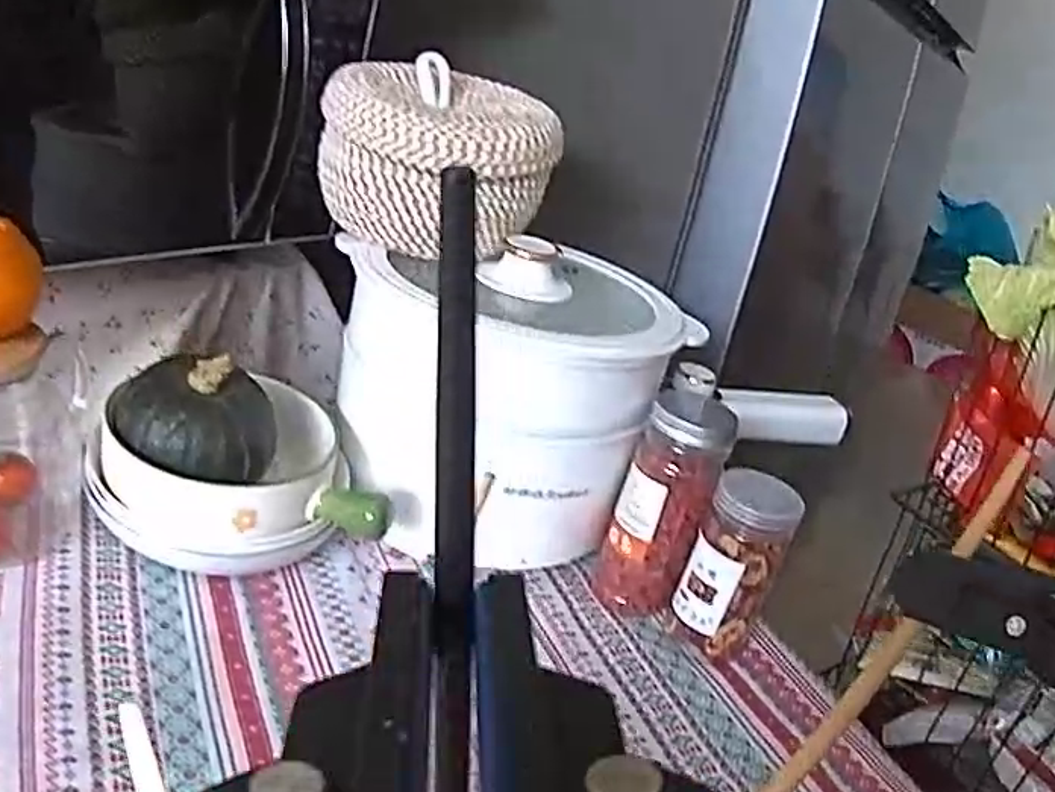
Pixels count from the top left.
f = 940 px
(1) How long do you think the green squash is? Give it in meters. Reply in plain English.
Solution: 0.106 meters, roughly.
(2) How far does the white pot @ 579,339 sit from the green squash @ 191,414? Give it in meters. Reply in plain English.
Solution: approx 0.233 meters
